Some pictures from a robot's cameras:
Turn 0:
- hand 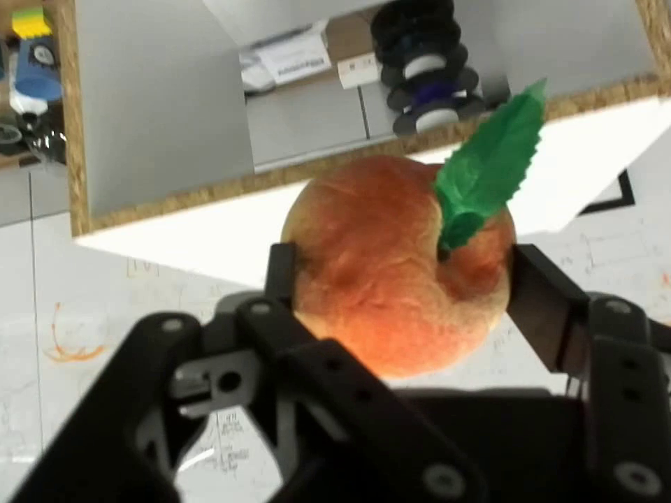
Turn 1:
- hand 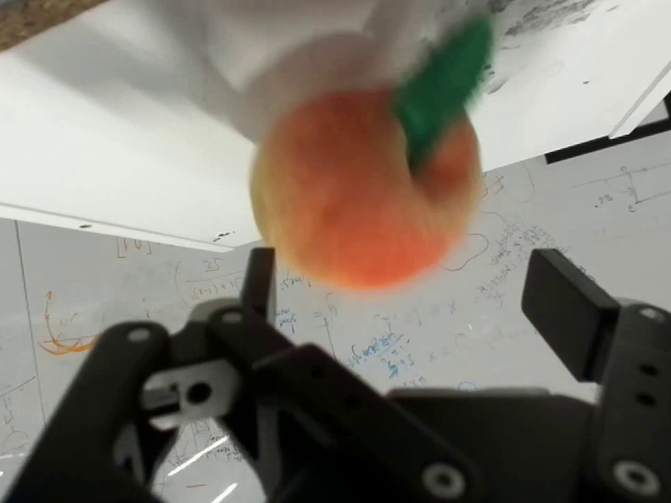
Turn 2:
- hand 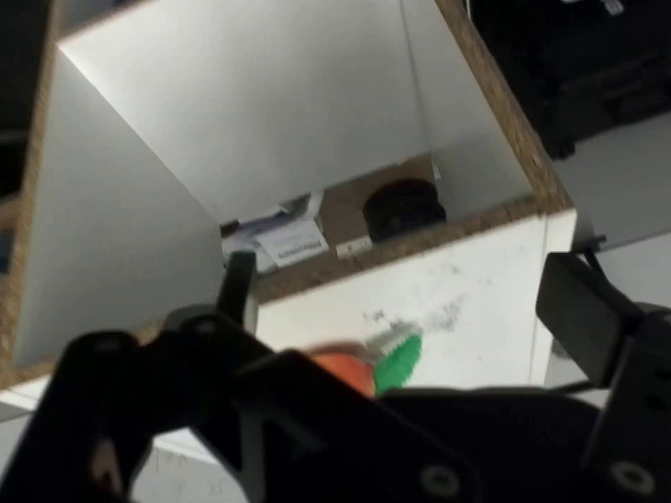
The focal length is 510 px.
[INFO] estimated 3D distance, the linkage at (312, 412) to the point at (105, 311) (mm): 315
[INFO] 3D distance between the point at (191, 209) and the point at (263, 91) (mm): 155
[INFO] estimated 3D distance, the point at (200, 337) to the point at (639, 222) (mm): 1379
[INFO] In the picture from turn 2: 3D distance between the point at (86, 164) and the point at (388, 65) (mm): 284
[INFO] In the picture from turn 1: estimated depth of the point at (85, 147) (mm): 192
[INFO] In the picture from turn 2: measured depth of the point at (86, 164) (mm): 395
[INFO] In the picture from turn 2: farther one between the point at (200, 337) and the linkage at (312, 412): point at (200, 337)
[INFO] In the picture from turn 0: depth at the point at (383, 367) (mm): 141
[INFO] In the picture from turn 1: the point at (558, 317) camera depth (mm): 150
